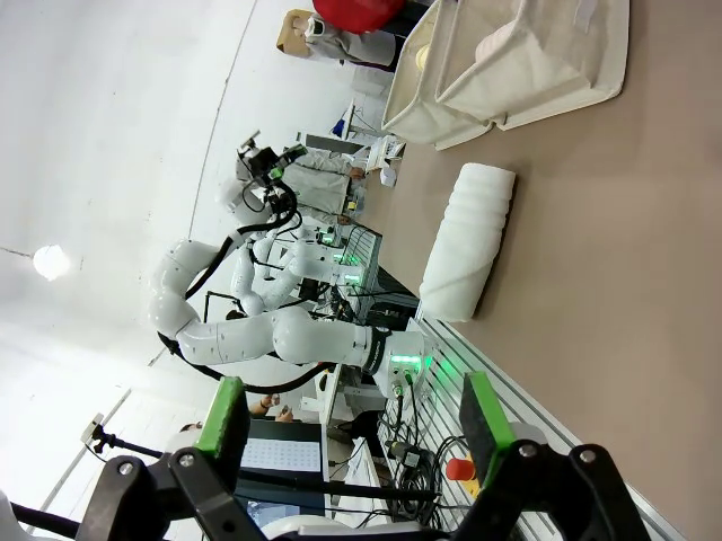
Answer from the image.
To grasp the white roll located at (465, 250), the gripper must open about 84 millimetres.
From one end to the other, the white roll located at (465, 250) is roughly 213 millimetres.
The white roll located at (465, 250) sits 510 millimetres from the camera.
